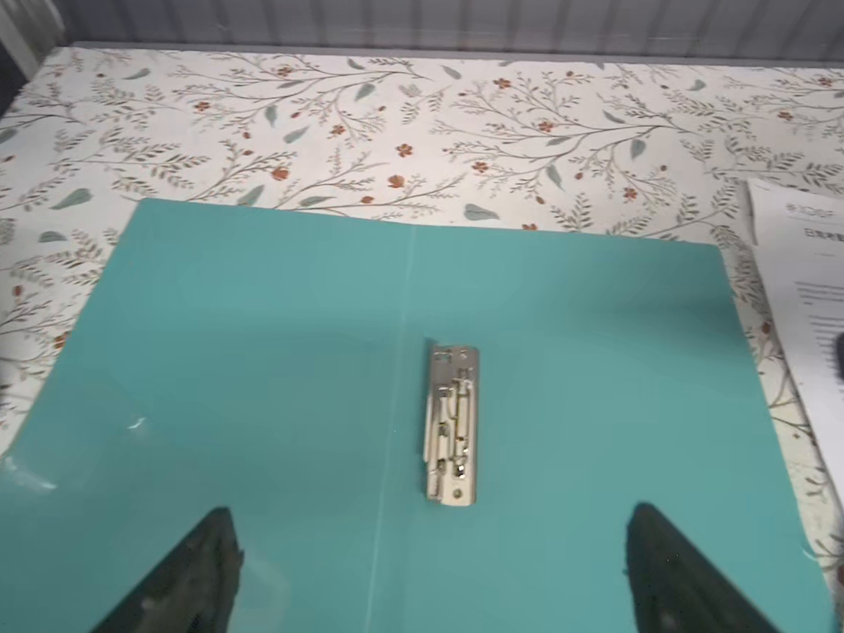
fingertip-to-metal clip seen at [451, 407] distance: 233 mm
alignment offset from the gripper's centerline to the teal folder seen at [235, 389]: 129 mm left, then 134 mm down
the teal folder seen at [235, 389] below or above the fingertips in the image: above
